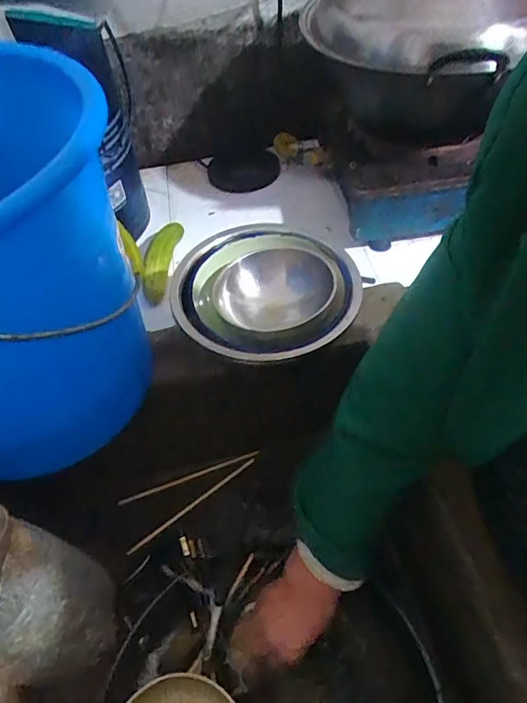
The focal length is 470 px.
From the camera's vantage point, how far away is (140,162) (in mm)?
899

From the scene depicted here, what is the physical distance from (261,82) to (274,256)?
49.8 cm

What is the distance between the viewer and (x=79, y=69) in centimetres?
39.4

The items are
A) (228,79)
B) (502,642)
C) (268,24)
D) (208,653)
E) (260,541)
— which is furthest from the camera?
(228,79)

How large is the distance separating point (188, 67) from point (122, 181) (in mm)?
251

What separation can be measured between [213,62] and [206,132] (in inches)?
5.62

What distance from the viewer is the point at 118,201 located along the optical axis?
0.724 m

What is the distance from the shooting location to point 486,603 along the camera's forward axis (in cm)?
38.2

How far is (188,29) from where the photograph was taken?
2.451 feet

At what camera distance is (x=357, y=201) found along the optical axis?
65.8 cm

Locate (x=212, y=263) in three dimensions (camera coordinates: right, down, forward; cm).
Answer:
(-6.0, -10.3, 55.6)

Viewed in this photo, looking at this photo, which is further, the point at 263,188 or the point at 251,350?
the point at 263,188

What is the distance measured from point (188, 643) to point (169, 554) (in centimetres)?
10.5

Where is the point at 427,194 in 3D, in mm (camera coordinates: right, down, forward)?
(228, -218, 655)

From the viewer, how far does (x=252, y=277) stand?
0.554 metres

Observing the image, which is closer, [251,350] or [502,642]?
[502,642]

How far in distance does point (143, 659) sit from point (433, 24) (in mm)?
813

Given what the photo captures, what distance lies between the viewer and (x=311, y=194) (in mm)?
816

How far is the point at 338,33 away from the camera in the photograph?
0.624 m

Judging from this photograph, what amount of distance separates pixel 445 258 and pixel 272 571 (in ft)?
1.367

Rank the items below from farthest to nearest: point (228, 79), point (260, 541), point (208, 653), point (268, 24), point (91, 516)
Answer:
point (228, 79), point (268, 24), point (91, 516), point (260, 541), point (208, 653)

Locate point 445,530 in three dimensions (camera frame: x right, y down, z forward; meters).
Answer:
(0.163, 0.160, 0.423)

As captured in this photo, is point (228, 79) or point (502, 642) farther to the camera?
point (228, 79)
